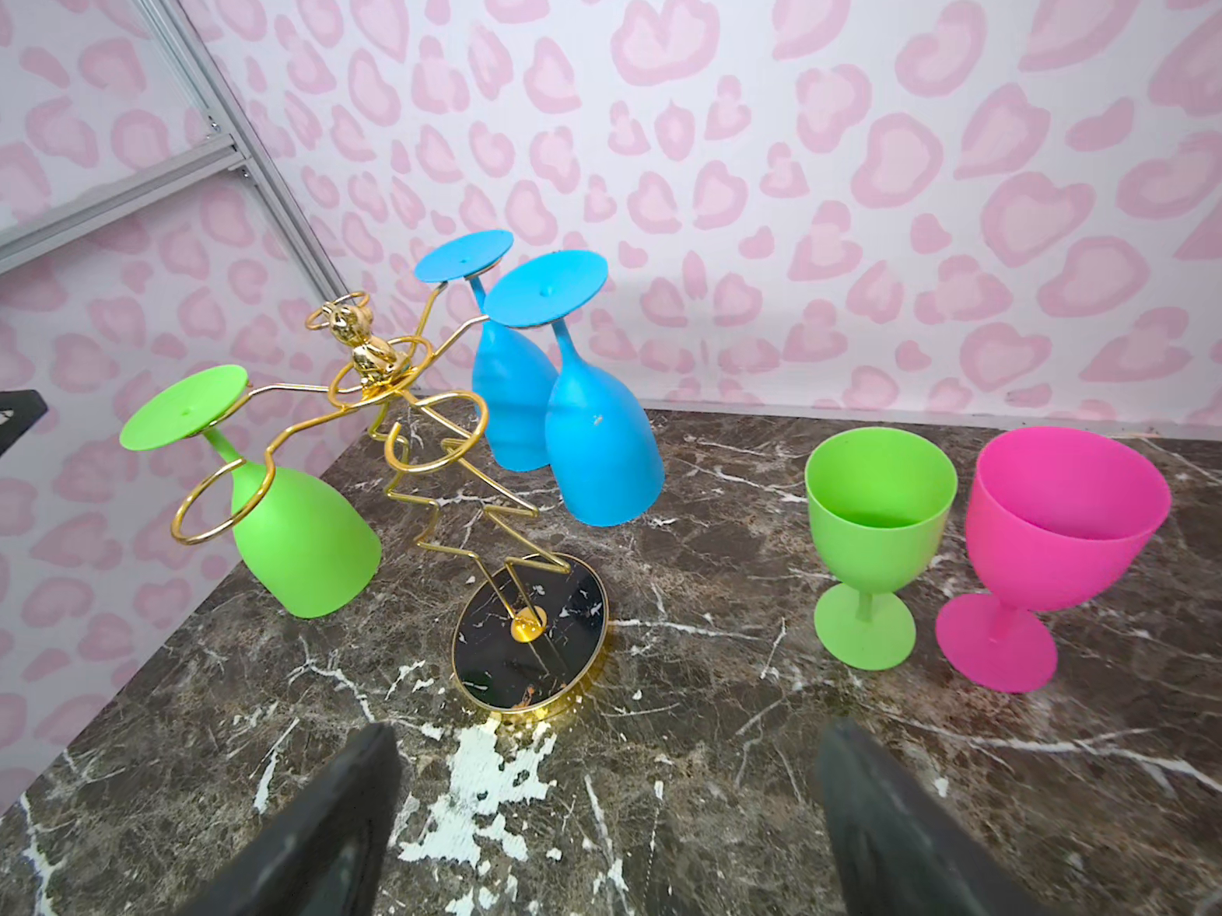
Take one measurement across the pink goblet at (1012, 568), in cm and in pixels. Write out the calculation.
Physical size: about 18.4 cm
Edges: (948, 658), (1107, 437)
Size in the image = sqrt((1107 - 948)^2 + (658 - 437)^2) = 272 px
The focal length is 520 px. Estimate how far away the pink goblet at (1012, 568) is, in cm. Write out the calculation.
Depth = focal length * physical size / size in the image = 520 * 18.4 / 272 = 35.2 cm
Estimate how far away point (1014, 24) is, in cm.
37.9
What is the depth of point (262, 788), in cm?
47.2
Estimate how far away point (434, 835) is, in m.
0.41
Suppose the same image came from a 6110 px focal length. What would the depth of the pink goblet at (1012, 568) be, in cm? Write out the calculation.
Depth = focal length * physical size / size in the image = 6110 * 18.4 / 272 = 413.3 cm
